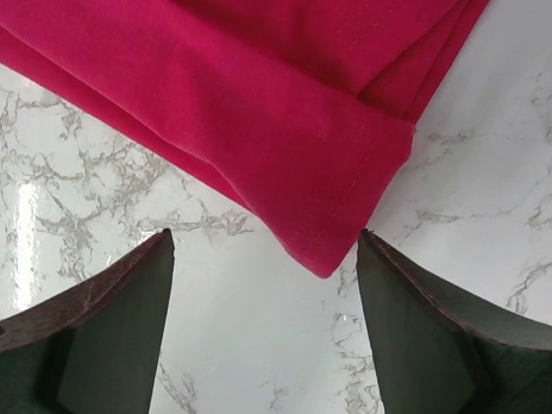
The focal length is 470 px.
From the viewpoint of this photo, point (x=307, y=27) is 16.0 cm away.
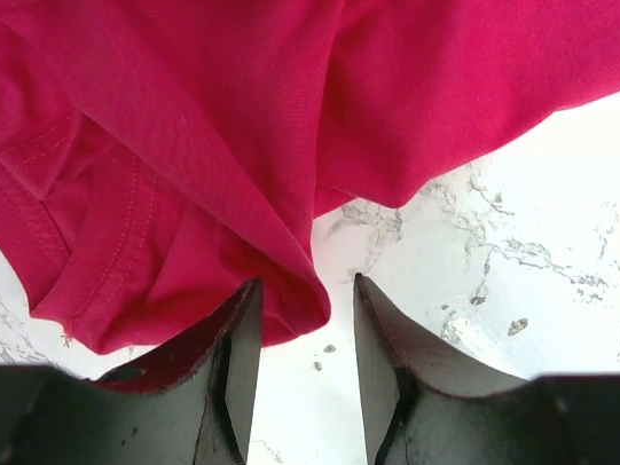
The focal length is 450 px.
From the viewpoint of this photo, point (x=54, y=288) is 18.3 cm away.
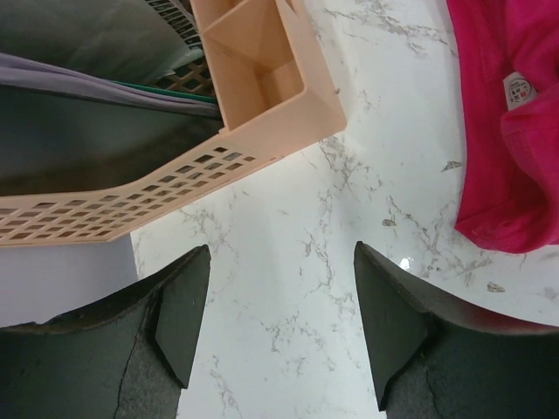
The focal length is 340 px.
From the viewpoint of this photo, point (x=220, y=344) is 34.0 cm away.
